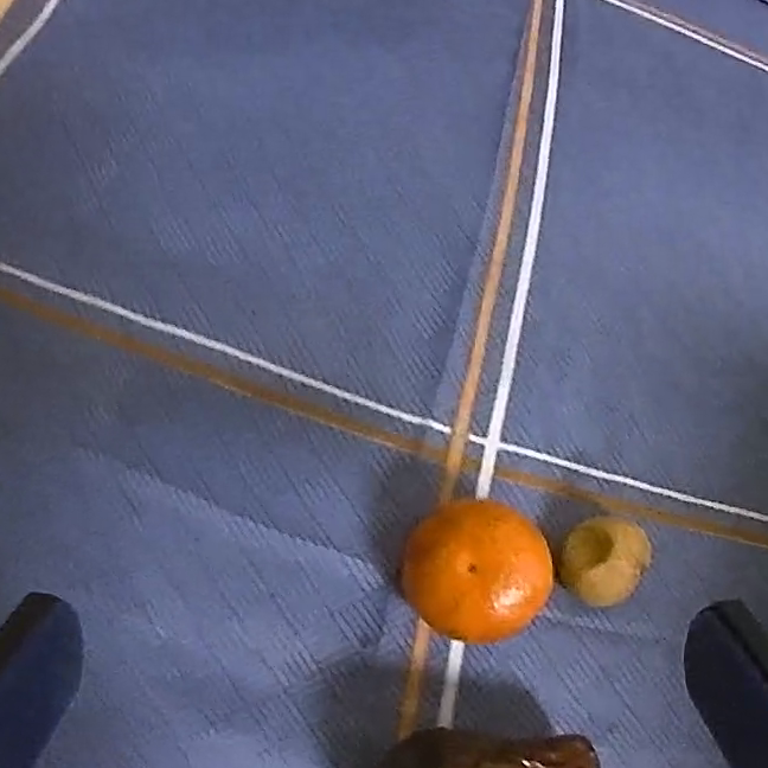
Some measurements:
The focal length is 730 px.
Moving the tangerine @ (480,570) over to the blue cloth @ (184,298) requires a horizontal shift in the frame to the left.
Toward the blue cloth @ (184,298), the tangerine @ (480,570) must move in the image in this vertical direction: up.
